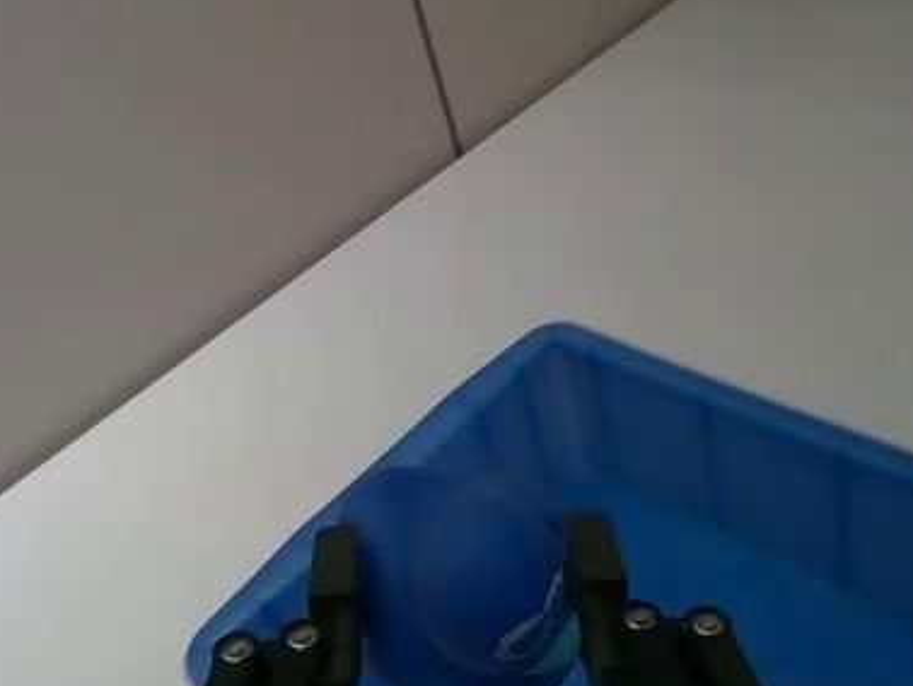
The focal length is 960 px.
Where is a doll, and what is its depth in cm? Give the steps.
Location: (455, 602)
Edges: (371, 603), (563, 582)
Apparent span = sqrt((563 - 371)^2 + (603 - 582)^2) = 193 px
True span: about 3.2 cm
Depth = focal length * true span / apparent span = 960 * 3.2 / 193 = 15.9 cm
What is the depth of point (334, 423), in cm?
43.5
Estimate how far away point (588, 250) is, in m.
0.50
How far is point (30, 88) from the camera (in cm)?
42.4
